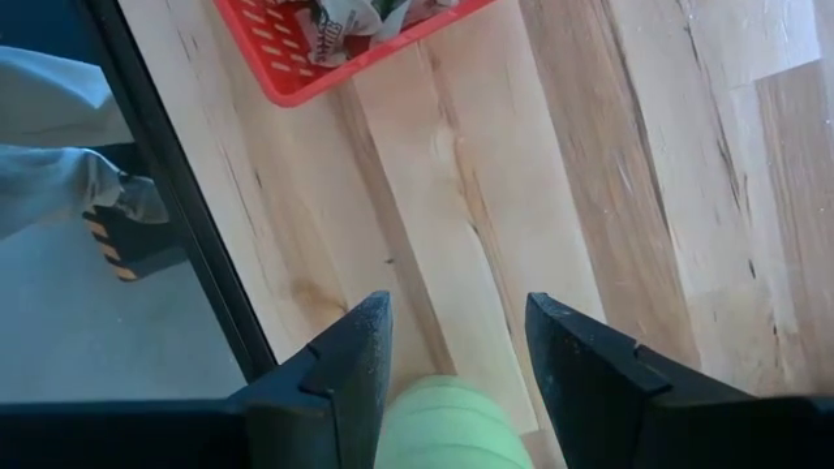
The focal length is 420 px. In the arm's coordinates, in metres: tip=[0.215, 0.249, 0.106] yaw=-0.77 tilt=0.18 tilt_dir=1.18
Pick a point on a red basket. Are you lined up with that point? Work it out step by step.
Red basket: pixel (262, 24)
Spot straight below the gripper: (459, 228)
Offset right in the picture: about -0.081 m
Offset up in the picture: about 0.090 m
Picture right, in the arm's axes = (cos(yaw), sin(yaw)) = (cos(-0.77), sin(-0.77)) = (0.718, -0.696)
Picture up, in the arm's axes = (-sin(yaw), cos(yaw)) = (0.696, 0.718)
Move = offset right * picture right + offset up * picture up = -0.081 * (0.718, -0.696) + 0.090 * (0.696, 0.718) = (0.004, 0.121) m
Goal = tip + move = (0.215, 0.249) + (0.004, 0.121) = (0.219, 0.370) m
Length of the move = sqrt(0.004^2 + 0.121^2) = 0.121 m
Lined up (within 0.02 m)? 0.121 >= 0.02, so no
